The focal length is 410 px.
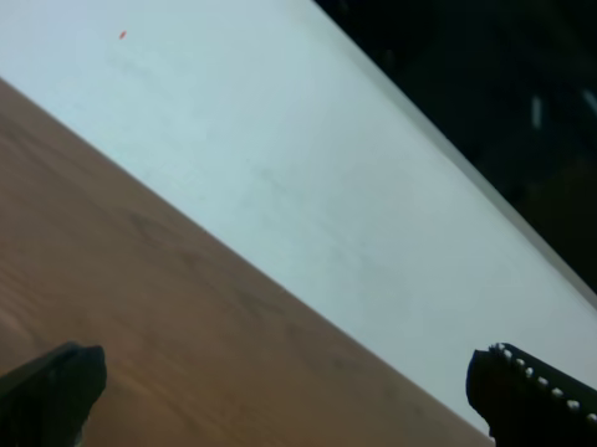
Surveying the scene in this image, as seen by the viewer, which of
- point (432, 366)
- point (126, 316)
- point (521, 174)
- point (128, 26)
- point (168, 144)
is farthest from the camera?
point (432, 366)

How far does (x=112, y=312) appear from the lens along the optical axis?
422 millimetres

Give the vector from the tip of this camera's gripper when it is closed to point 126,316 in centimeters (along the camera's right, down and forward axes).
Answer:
(-18.3, 6.6, 33.5)

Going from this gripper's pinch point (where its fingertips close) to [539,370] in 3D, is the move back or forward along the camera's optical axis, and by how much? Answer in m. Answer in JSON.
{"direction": "back", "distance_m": 0.017}

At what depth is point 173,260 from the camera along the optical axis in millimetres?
559

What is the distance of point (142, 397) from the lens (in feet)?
1.229

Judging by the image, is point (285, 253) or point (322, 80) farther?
point (285, 253)

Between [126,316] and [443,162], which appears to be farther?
[443,162]

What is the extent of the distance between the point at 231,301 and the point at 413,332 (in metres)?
0.391

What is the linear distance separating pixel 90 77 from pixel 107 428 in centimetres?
47.7

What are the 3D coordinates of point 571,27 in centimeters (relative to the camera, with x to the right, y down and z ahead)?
(40.8, -29.3, 60.9)

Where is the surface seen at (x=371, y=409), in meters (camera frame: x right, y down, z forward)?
(0.117, 0.301, 0.655)

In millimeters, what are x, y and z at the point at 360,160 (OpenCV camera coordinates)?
(97, -99, 643)

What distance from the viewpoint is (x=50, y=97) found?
584 mm

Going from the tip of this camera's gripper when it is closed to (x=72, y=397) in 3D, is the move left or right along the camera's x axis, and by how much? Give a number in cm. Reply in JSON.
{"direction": "left", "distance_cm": 4.7}

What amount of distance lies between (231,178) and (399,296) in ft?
1.232

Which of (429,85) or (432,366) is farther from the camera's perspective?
(432,366)

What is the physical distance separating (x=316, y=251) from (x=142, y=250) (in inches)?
11.64

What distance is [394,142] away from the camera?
0.634 m

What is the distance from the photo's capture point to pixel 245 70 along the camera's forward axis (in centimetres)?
58.0

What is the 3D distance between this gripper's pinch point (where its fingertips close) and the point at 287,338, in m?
0.553

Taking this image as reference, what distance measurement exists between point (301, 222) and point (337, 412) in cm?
29.7

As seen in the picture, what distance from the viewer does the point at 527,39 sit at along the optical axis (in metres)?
0.610

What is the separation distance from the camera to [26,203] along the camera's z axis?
44.1 cm

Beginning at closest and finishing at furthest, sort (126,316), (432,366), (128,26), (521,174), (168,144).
(126,316)
(128,26)
(168,144)
(521,174)
(432,366)

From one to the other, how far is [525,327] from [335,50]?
642 mm

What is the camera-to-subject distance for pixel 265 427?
460 millimetres
